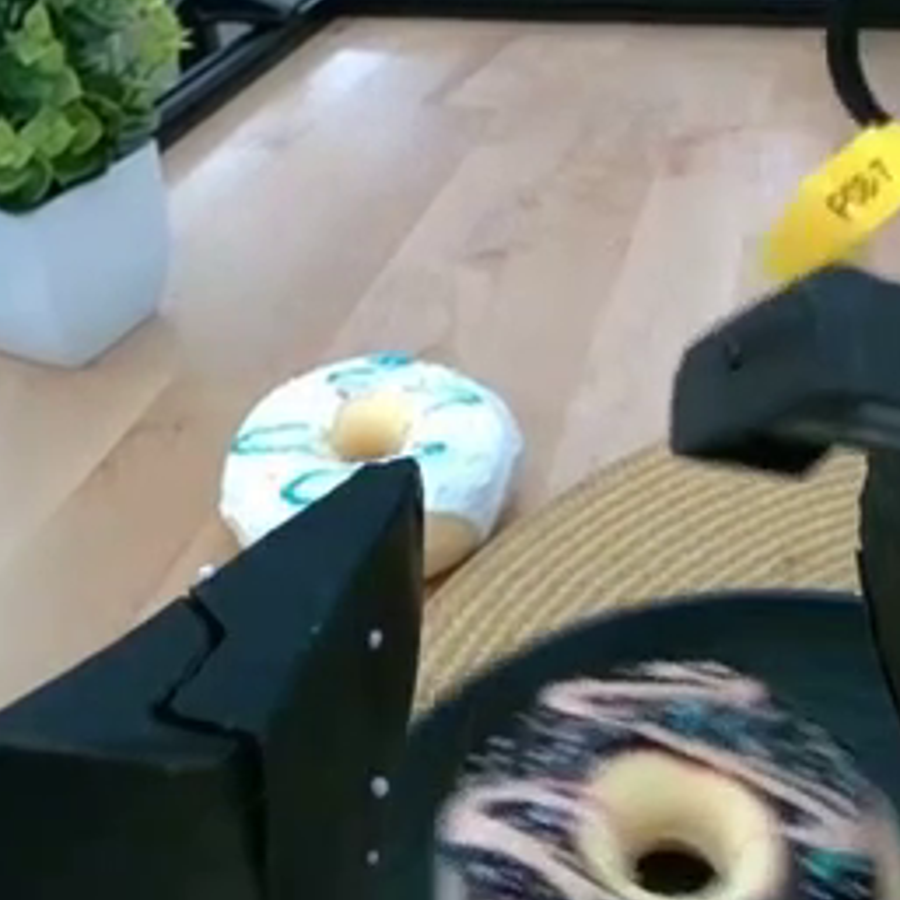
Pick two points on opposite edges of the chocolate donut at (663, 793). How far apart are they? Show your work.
Actual size ≈ 7.9 cm
Edges: (460, 782), (866, 782)
Apparent size = 866 - 460 = 406 px
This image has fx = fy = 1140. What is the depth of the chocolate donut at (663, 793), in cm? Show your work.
Distance from the camera = focal length · actual size / apparent size = 1140 · 7.9 / 406 = 22.2 cm
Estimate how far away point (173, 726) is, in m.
0.059
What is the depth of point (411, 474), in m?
0.102
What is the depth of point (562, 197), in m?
0.521
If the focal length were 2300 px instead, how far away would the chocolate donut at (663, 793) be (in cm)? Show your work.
Distance from the camera = focal length · actual size / apparent size = 2300 · 7.9 / 406 = 44.8 cm
